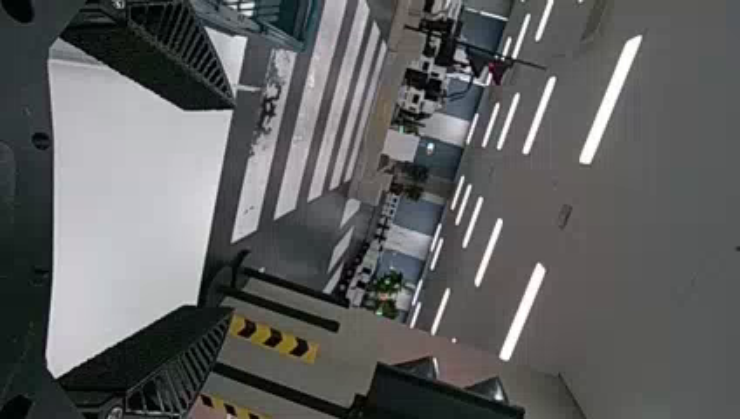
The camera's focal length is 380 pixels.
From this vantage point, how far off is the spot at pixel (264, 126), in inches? About 101.2 inches.
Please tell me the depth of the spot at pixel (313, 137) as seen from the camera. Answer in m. Looks like 3.727 metres.
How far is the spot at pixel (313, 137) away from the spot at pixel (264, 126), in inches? Somewhere around 46.3 inches.
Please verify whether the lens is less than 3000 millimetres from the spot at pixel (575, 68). No
